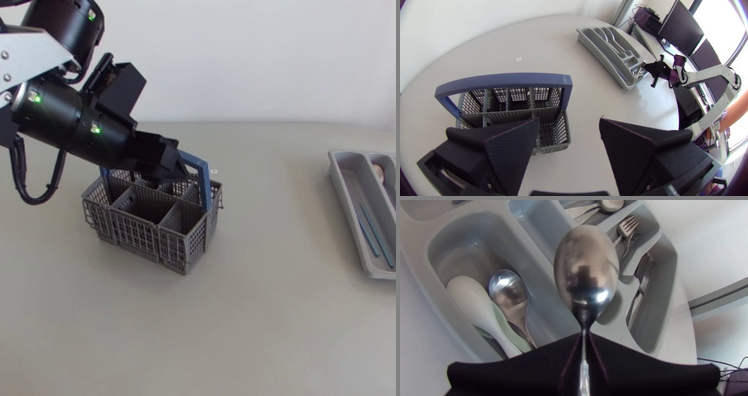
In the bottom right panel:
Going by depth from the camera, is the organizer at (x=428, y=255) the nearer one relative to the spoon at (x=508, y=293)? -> yes
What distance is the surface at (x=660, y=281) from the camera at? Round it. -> roughly 28 cm
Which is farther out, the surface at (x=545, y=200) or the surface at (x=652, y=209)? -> the surface at (x=652, y=209)
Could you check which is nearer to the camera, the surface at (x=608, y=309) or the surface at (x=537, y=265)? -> the surface at (x=537, y=265)
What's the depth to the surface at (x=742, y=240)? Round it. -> roughly 45 cm
